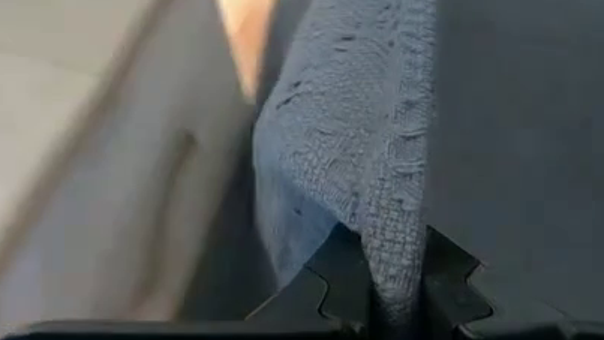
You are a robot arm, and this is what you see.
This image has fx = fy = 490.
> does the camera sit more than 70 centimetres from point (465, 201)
No.
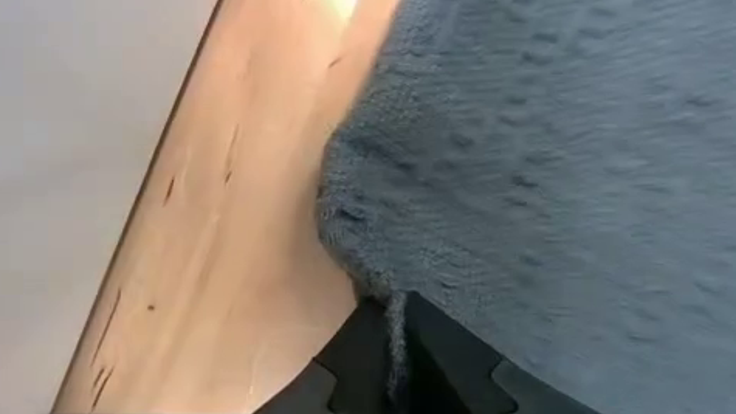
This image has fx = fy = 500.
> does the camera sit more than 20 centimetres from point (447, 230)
No.
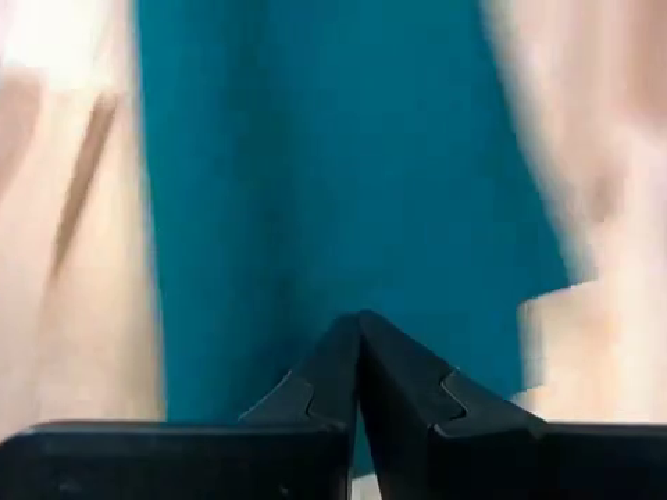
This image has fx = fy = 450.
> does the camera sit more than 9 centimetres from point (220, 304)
Yes.
